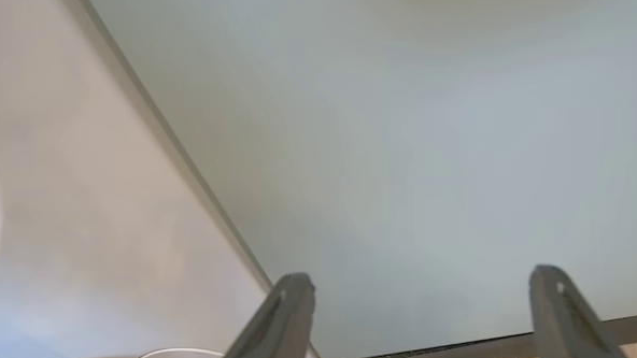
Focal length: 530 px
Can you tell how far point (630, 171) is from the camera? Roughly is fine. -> About 29 centimeters.
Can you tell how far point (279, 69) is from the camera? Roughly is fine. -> About 27 centimeters.
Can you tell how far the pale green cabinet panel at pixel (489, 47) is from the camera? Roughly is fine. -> About 25 centimeters.
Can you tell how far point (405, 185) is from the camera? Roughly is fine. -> About 32 centimeters.
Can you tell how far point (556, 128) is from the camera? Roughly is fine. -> About 28 centimeters.
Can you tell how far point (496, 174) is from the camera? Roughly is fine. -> About 31 centimeters.
